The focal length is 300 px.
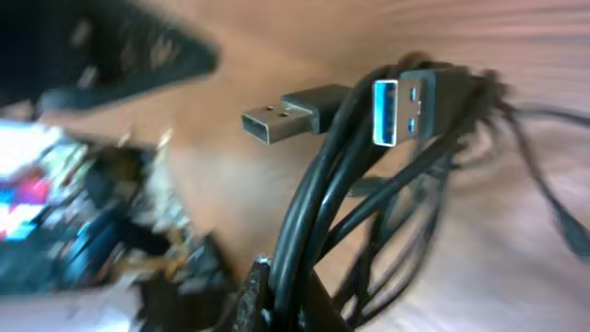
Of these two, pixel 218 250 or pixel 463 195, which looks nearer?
pixel 463 195

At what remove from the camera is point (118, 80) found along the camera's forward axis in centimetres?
15.4

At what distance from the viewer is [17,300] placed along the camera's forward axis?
30.4 cm

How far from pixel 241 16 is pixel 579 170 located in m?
0.601

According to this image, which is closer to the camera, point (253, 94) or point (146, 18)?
point (146, 18)

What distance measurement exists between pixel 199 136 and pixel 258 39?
0.883ft

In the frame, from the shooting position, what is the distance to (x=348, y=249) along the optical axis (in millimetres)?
344

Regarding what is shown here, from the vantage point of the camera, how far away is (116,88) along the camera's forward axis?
0.154 meters

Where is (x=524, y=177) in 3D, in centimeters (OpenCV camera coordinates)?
(17.9, 1.0, 22.9)

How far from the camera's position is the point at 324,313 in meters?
0.061

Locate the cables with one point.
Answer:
[323,203]

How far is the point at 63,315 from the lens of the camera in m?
0.311

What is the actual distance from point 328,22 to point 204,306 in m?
0.438

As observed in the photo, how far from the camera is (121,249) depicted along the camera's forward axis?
1.725 meters

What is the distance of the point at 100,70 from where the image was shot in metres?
0.152

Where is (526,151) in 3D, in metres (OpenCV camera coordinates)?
(0.182, -0.010, 0.229)

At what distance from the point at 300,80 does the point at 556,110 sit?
30.4cm
